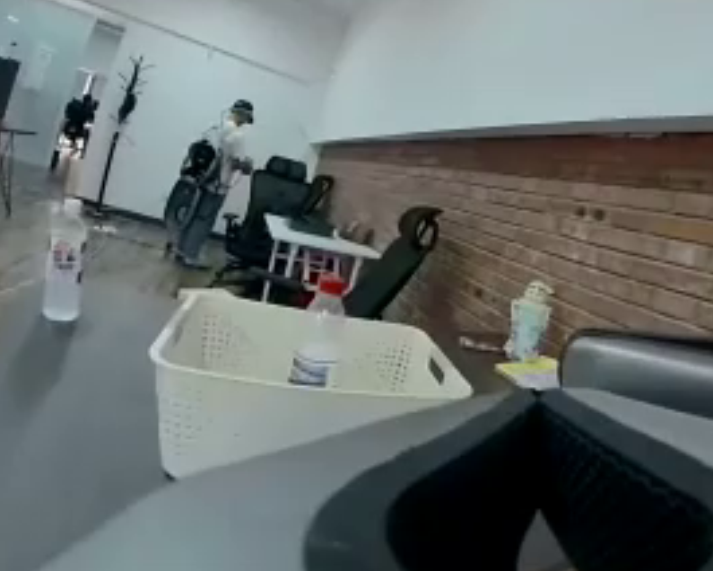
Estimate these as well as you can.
Distance (the surface at (418, 30), the surface at (560, 343)):
210.8 centimeters
more distant of the surface at (555, 44) / the surface at (706, 187):
The surface at (555, 44)
measured distance the surface at (555, 44) to the surface at (278, 176):
290.1 centimeters
line length the surface at (706, 187) to the surface at (644, 149):
21.9 centimeters
measured depth of the surface at (418, 30):
221.6 centimeters
the surface at (644, 149) depth:
80.3 centimeters
